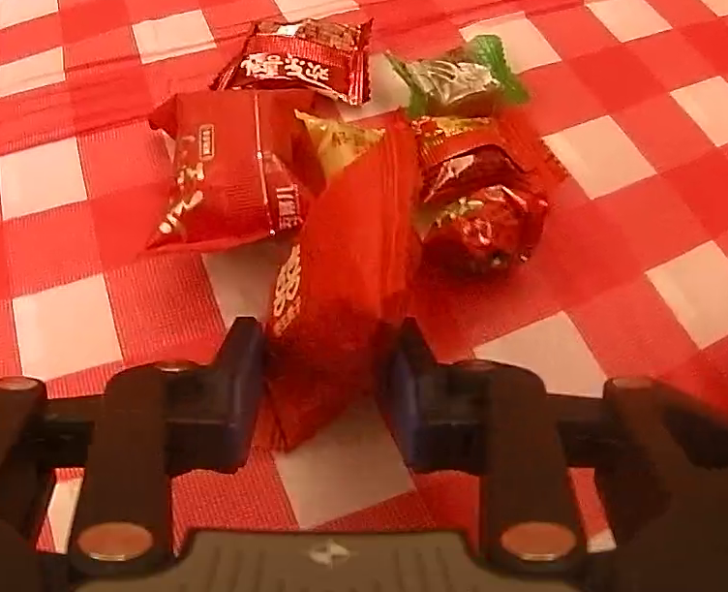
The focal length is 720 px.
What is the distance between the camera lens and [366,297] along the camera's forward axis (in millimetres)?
125

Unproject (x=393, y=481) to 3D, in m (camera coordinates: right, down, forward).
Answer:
(0.007, 0.043, 0.163)

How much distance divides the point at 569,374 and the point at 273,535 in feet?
0.41

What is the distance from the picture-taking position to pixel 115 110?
0.22m

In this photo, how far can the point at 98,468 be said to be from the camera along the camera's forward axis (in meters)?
0.08

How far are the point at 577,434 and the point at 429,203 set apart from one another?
0.10 meters

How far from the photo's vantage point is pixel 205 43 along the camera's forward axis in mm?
242

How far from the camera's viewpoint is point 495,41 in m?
0.22

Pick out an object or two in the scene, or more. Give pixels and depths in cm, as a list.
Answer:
- long red packet (341, 282): 12.6 cm

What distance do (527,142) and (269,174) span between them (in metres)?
0.08

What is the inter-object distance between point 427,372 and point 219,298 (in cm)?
8.8

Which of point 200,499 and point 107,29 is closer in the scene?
point 200,499

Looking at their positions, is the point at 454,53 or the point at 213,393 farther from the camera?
the point at 454,53

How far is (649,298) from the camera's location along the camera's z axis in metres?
0.19

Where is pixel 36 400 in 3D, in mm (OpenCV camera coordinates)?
(-44, 16, 92)

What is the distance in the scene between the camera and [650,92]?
0.23m

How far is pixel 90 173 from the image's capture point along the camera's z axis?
210 millimetres

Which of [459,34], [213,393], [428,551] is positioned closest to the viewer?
[428,551]
